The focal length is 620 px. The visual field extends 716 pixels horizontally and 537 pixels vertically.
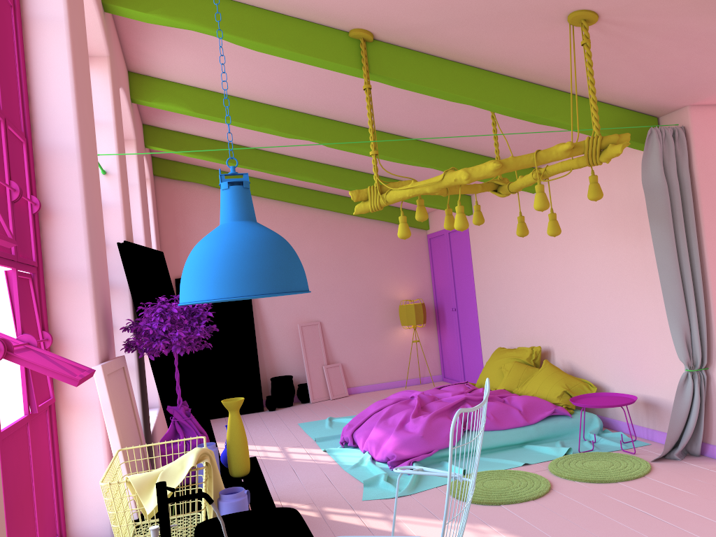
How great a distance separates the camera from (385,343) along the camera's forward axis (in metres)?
10.6

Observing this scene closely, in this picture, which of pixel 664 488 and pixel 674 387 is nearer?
pixel 664 488

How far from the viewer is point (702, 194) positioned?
5.09 metres

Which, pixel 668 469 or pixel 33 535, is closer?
pixel 33 535

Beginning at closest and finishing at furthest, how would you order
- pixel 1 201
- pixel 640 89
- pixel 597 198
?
pixel 1 201 → pixel 597 198 → pixel 640 89

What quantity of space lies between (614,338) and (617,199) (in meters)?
1.40

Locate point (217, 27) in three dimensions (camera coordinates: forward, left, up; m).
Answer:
(4.48, 1.02, 1.79)

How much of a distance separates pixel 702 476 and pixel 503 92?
11.1 feet

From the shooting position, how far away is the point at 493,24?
14.1 feet

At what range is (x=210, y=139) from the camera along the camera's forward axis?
8.19 m

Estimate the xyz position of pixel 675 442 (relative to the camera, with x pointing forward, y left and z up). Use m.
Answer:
(5.23, -2.68, -1.41)

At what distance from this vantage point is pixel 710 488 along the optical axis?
4.50 metres

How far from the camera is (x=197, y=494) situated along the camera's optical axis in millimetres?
1756

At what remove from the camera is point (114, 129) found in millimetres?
4528

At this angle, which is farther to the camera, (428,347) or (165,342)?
(428,347)

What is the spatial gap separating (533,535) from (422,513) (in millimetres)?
883

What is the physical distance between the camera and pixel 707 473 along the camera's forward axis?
15.9 ft

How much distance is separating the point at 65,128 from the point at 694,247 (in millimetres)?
4687

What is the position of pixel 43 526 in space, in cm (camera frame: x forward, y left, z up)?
(241, 123, -97)

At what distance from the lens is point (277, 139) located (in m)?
7.78

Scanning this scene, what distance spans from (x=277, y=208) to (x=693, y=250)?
21.8 ft

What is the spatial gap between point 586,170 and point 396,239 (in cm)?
465

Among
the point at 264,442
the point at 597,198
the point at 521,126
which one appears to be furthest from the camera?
the point at 264,442
